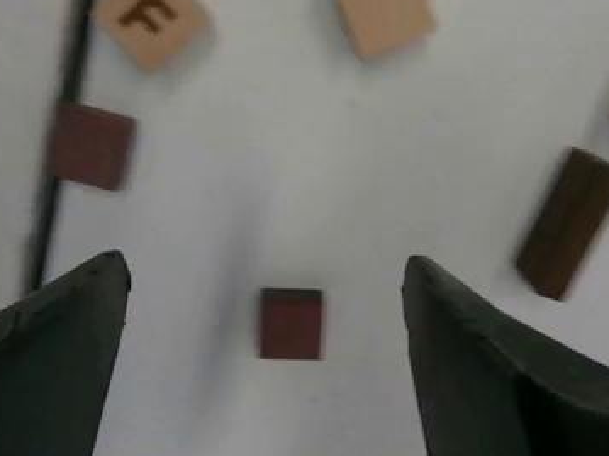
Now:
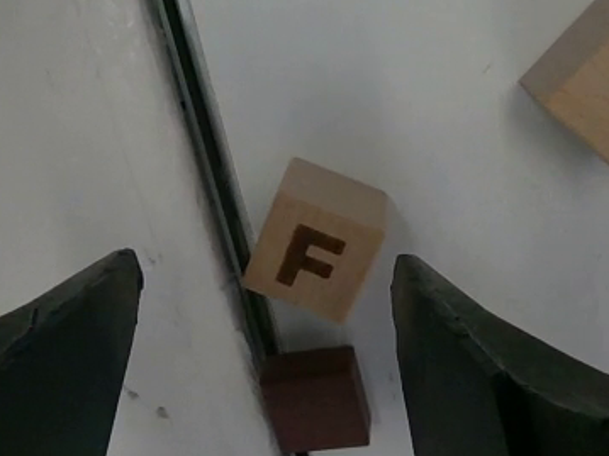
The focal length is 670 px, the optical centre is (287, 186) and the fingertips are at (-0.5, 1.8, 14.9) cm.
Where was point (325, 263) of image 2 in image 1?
[157, 24]
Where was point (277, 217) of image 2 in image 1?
out of view
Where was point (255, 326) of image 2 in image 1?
[70, 73]
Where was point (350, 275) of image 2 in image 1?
[170, 39]
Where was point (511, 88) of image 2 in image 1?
out of view
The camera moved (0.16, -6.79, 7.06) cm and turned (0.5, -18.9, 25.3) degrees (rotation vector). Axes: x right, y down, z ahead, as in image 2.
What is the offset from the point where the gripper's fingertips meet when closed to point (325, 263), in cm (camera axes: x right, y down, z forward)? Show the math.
Match in image 1: (157, 24)
Lens distortion: small
Corrected for the turn = (157, 24) rotated by (-0.5, 18.9, -25.3) degrees = (319, 56)
Parallax in y = 56 - 263 = -207 px
Pixels from centre = 56 - 186 = -130 px
Depth = (focal length * move down - pixels from centre * move ahead) / parallax = (670 * (-6.79) - (-130) * 7.06) / (-207) = (-4549.3 - (-917.8)) / (-207) = -3631.5 / (-207) = 17.5 cm
Right of the camera = (x - centre x) * depth / focal length = (325 - 287) * 17.5 / 670 = 1.0 cm
Down from the camera = (y - centre y) * depth / focal length = (263 - 186) * 17.5 / 670 = 2.0 cm
From the fingertips = (right, down, depth) - fingertips = (1.0, 2.0, 17.5) - (-0.5, 1.8, 14.9) = (1.5, 0.2, 2.6) cm
Between the fingers? no
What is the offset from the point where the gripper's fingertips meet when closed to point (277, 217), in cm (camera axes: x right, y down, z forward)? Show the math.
Match in image 1: out of view, so can't triangulate
Estimated depth: about 17.4 cm
Right of the camera = (x - centre x) * depth / focal length = (277 - 287) * 17.4 / 670 = -0.3 cm
Down from the camera = (y - centre y) * depth / focal length = (217 - 186) * 17.4 / 670 = 0.8 cm
From the fingertips = (right, down, depth) - fingertips = (-0.3, 0.8, 17.4) - (-0.5, 1.8, 14.9) = (0.2, -1.0, 2.5) cm
Between the fingers? no
